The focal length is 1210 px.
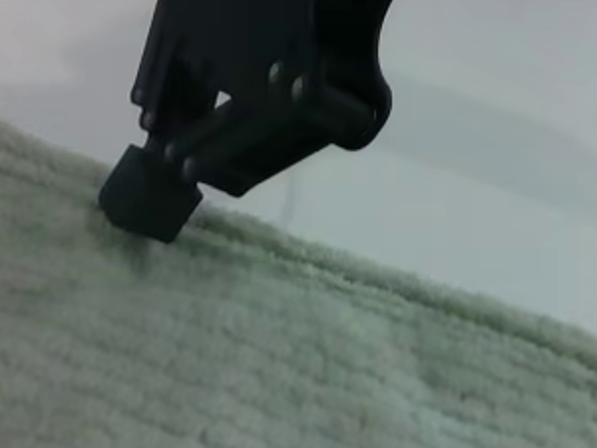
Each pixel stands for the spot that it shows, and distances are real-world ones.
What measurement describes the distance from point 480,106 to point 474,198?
7.0cm

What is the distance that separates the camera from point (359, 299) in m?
0.311

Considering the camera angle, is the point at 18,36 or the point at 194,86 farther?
the point at 18,36

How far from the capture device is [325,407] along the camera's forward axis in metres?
0.273

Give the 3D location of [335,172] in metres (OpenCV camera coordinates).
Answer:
(0.011, -0.016, 0.375)

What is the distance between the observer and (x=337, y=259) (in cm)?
32.0

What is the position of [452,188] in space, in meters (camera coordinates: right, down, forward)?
(0.049, -0.011, 0.385)

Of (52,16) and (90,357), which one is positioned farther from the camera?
(52,16)

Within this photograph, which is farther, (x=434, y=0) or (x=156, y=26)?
(x=434, y=0)

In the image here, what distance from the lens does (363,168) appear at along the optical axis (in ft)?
1.253

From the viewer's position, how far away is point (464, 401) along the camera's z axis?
28.8cm

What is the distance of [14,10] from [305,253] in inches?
6.08

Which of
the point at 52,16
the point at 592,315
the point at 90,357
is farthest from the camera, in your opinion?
the point at 52,16

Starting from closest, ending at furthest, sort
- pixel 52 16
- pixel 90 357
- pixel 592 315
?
pixel 90 357
pixel 592 315
pixel 52 16

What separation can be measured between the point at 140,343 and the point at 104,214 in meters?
0.052

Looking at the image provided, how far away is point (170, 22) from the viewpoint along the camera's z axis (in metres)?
0.290

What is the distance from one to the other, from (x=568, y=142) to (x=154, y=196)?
191 millimetres

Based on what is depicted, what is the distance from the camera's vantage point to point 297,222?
1.130ft

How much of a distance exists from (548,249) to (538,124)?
0.291ft

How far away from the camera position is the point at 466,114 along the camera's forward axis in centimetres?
43.4

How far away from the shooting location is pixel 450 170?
395 millimetres

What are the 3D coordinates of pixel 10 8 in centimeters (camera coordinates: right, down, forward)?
(-9.6, -7.2, 41.2)

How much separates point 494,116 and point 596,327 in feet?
0.403
